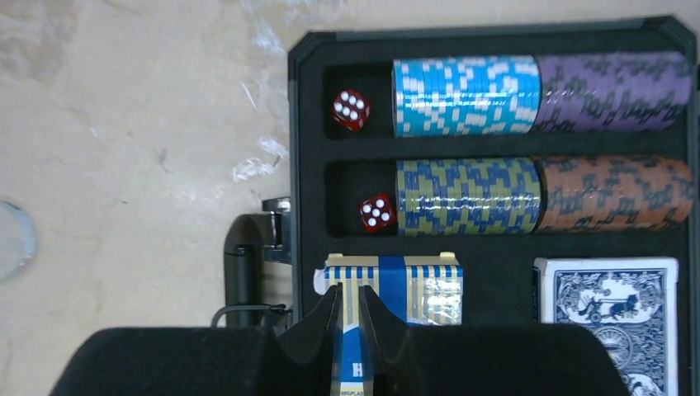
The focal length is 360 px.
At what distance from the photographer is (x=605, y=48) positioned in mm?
181

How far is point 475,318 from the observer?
0.185 metres

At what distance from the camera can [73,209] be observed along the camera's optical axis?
253mm

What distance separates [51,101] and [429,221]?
0.913 feet

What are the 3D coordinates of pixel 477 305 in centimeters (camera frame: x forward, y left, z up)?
(18.5, -6.3, -5.4)

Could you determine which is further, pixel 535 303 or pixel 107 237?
pixel 107 237

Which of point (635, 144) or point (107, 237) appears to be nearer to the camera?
point (635, 144)

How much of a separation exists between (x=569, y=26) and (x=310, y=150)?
0.148 m

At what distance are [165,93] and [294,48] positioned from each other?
0.378 ft

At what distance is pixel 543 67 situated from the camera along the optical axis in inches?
6.64

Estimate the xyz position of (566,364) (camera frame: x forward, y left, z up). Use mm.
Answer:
(31, -18, -14)

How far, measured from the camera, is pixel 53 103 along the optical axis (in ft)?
0.831

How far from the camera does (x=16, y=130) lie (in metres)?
0.255

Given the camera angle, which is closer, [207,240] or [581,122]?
[581,122]

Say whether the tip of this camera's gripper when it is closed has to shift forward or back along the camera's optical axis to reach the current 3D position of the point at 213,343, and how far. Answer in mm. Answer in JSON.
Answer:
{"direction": "back", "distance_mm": 112}

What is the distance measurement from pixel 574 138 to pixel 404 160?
0.088 m

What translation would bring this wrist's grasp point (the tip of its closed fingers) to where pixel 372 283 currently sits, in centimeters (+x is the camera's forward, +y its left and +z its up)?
(3.2, -1.0, -0.4)

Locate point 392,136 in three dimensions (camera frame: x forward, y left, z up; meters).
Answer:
(0.209, -0.021, 0.038)

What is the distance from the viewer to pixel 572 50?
0.181 metres

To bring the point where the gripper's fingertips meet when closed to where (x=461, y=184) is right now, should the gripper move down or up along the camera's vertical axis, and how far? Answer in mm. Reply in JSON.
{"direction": "up", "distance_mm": 44}

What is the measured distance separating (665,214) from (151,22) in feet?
1.078

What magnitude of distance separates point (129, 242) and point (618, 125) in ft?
1.010

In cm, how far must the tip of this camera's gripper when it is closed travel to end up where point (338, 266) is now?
3.4

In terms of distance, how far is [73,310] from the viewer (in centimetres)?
25.4

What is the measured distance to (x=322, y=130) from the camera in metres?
0.191
